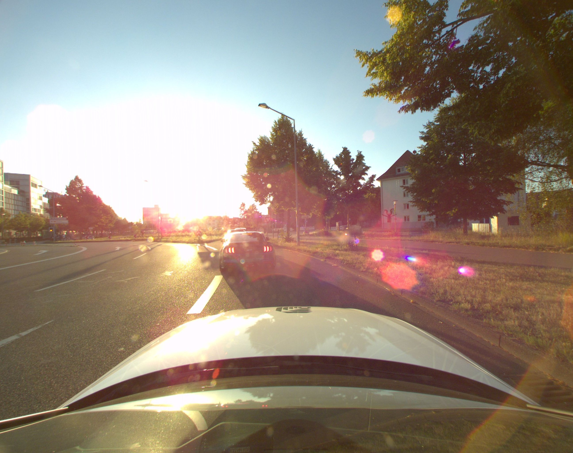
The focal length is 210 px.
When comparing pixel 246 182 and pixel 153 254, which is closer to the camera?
pixel 153 254

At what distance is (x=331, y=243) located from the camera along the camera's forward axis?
645 inches

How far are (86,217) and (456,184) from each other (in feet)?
219

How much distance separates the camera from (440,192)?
13.6m

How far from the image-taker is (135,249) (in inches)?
647

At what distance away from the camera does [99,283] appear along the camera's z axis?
598cm

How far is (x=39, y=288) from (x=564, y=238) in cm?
1918

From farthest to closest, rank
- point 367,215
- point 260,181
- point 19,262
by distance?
point 367,215
point 260,181
point 19,262

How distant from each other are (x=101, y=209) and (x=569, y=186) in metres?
75.6

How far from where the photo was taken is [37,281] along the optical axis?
6.31 metres

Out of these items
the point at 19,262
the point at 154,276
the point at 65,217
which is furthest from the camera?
the point at 65,217

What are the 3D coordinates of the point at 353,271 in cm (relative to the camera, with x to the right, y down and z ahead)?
(207, 149, 701)

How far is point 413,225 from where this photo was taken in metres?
46.7

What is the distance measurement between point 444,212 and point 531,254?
7.35 m

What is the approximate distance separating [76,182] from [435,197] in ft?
234

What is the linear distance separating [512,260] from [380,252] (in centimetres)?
458

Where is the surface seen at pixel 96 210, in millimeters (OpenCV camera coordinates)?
(-47620, -3633, 52698)

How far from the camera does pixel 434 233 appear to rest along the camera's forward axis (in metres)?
16.8

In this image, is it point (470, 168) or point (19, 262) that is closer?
point (19, 262)

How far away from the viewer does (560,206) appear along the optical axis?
1350 centimetres

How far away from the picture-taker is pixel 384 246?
41.0ft

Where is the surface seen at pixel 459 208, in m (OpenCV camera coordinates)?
(10.48, -1.06, 13.33)

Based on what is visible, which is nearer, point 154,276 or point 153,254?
point 154,276
